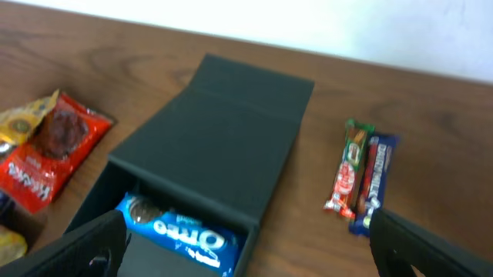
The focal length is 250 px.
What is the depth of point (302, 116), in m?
0.385
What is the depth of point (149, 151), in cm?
31.7
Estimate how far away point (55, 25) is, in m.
0.531
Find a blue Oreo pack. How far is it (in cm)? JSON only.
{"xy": [204, 242], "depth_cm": 29.2}
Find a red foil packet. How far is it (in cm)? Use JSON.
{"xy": [38, 168], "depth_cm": 36.6}
